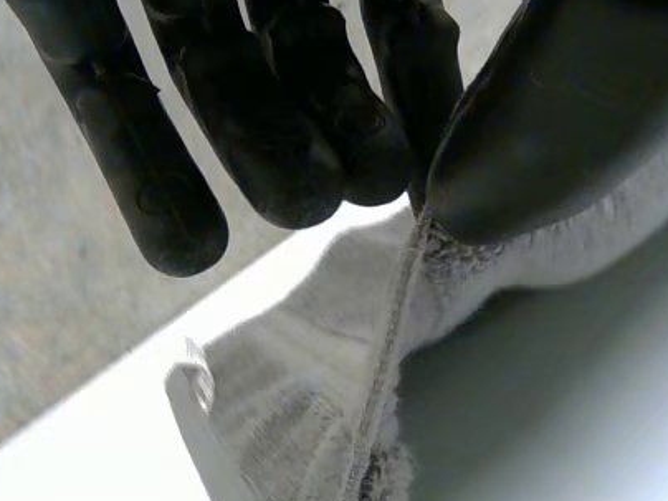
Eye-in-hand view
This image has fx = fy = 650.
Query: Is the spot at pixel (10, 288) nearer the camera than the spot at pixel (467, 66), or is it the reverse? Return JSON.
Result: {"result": "spot at pixel (10, 288)"}
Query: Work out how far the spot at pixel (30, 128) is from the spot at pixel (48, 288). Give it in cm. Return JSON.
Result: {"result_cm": 13.7}
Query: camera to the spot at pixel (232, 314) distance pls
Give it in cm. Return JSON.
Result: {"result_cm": 58.3}
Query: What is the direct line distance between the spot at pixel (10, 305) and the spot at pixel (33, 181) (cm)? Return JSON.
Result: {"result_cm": 10.7}
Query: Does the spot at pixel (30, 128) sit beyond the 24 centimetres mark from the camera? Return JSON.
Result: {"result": true}
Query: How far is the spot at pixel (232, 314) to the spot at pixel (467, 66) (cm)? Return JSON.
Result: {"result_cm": 40.1}
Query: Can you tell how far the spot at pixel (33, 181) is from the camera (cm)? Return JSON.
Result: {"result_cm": 56.5}
